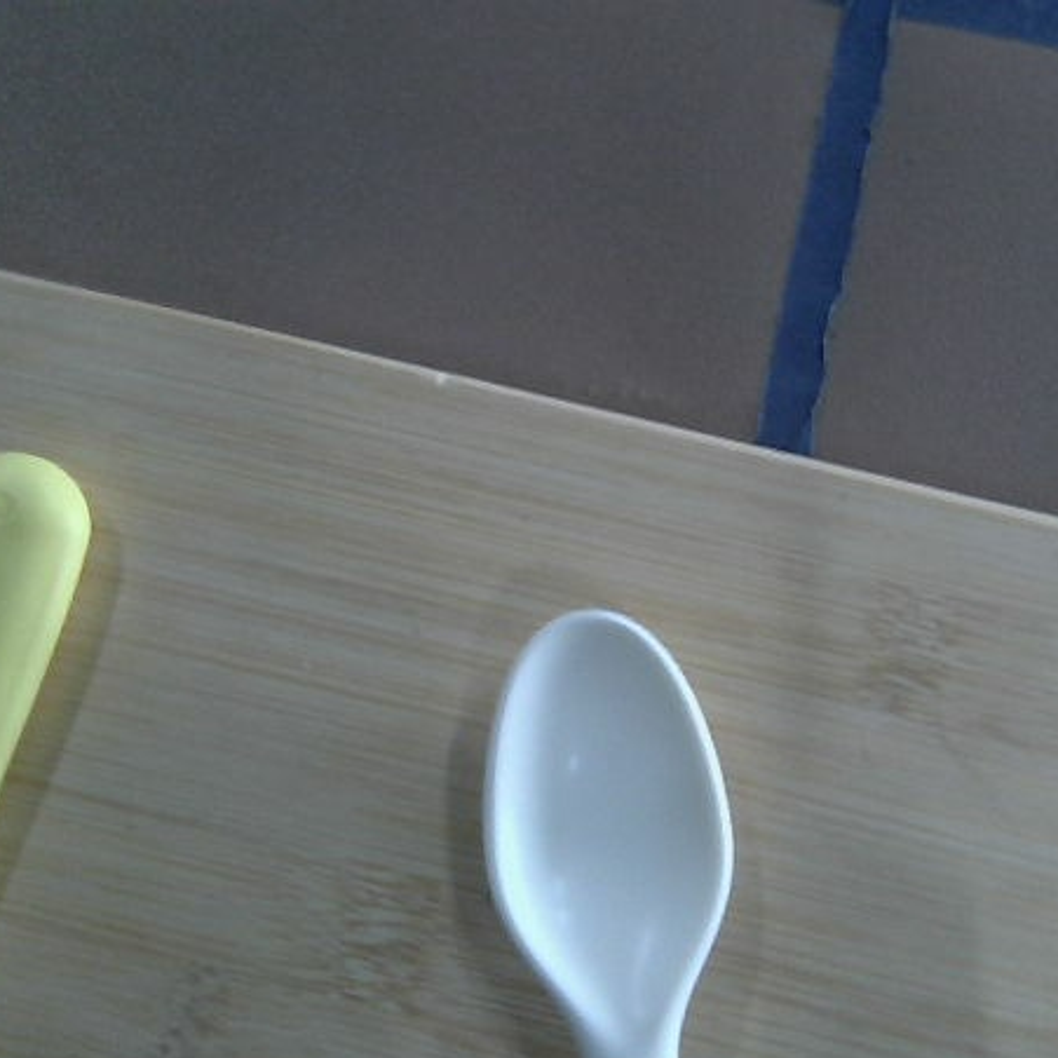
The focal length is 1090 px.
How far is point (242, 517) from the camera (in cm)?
16.4
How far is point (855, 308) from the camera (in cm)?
18.4
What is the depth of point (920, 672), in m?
0.16
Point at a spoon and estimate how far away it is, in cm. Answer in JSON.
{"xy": [604, 803], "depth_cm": 15.5}
